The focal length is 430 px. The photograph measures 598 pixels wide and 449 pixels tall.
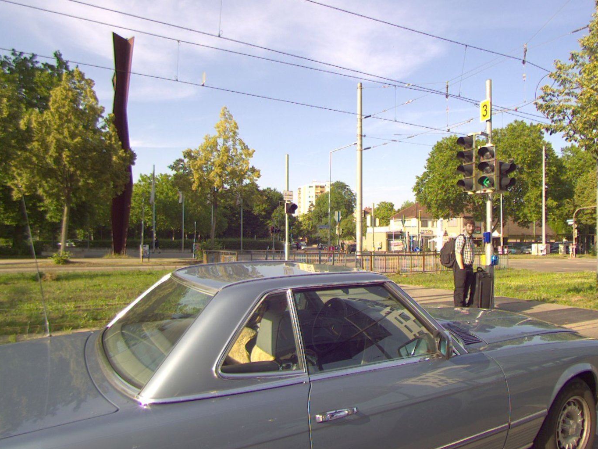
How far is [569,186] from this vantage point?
207ft

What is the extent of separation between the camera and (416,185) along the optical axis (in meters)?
58.3

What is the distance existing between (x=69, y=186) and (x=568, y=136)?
28.3 m

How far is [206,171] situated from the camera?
30178 mm

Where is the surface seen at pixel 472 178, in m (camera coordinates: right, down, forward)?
(3.50, -0.89, 8.61)

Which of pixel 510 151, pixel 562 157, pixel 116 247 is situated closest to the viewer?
pixel 116 247

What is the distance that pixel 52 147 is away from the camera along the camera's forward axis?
25010 mm

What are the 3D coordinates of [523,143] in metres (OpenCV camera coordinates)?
(26.67, -9.25, 50.74)

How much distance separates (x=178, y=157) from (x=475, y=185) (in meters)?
25.7

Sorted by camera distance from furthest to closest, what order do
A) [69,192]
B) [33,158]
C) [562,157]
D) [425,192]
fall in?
[562,157], [425,192], [69,192], [33,158]

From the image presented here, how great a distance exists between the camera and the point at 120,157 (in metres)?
26.9

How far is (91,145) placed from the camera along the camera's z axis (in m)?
26.2

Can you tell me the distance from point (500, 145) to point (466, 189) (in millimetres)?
49531

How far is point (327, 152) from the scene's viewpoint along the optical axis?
126 feet

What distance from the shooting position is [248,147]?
32091 millimetres

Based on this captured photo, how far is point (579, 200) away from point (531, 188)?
663 cm

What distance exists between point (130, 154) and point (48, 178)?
5184 mm

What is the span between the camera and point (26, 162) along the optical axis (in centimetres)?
2544

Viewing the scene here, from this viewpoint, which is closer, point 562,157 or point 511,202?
point 511,202

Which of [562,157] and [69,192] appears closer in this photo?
[69,192]

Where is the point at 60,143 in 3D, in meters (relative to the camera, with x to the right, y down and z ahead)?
(-13.34, -4.35, 24.64)

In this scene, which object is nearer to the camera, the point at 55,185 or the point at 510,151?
the point at 55,185

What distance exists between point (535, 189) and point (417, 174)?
1425 cm
